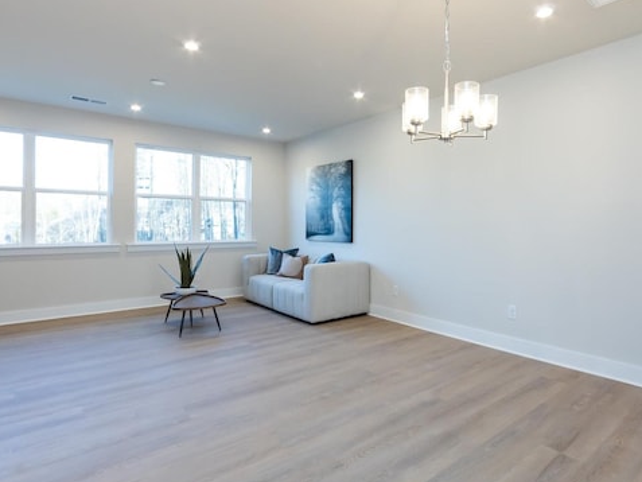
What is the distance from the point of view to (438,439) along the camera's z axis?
7.13 feet

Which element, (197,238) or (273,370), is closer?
(273,370)

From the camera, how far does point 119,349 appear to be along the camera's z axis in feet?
13.1

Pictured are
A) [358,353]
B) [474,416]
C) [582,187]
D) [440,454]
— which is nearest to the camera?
[440,454]

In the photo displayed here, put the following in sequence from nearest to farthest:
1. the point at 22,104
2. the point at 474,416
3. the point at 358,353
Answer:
the point at 474,416, the point at 358,353, the point at 22,104

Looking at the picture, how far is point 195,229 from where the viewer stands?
6239mm

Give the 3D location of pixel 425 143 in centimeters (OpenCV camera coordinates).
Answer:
(123, -114, 435)

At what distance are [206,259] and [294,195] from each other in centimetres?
172

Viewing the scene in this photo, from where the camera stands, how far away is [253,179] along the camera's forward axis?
668 cm

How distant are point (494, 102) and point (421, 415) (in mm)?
1924

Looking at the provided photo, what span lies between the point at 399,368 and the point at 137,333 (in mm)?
2897

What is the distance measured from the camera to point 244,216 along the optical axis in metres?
6.71

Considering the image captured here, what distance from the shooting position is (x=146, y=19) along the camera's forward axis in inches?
111

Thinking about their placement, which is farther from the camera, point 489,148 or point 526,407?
point 489,148

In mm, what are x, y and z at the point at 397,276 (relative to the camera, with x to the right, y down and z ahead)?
(965, 432, 4767)

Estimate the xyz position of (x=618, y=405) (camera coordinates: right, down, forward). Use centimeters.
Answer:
(197, 109, 243)

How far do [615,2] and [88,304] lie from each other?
6261 millimetres

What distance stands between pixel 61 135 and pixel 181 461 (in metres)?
4.71

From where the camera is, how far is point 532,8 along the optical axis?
2.35 m

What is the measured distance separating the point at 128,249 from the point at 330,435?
4.41m

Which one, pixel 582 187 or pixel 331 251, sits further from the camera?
pixel 331 251

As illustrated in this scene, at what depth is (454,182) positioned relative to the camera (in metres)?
4.02

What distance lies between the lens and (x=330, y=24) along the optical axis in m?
2.75
